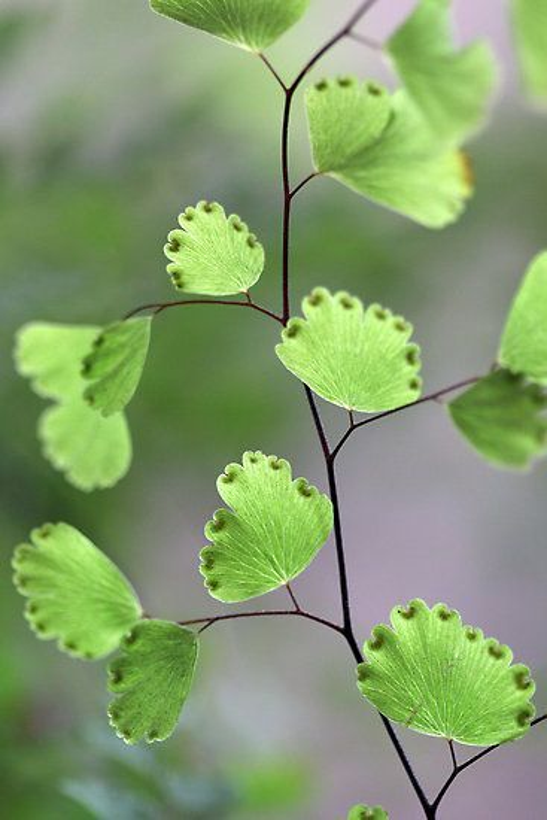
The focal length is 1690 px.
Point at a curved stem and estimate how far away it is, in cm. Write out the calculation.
Position in the image: (261, 615)
Opposite edges: (178, 620), (342, 626)
Apparent size = √((342 - 178)² + (626 - 620)²) = 164 px
Physical size ≈ 1.3 cm
Depth = focal length · physical size / apparent size = 1690 · 1.3 / 164 = 13.4 cm
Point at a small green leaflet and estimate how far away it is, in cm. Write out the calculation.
Position in the image: (446, 677)
Opposite edges: (367, 641), (531, 719)
Apparent size = √((531 - 367)² + (719 - 641)²) = 182 px
Physical size ≈ 1.4 cm
Depth = focal length · physical size / apparent size = 1690 · 1.4 / 182 = 13.0 cm
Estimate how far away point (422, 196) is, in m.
0.14
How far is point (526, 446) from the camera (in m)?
0.12
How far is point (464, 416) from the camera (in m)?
0.12
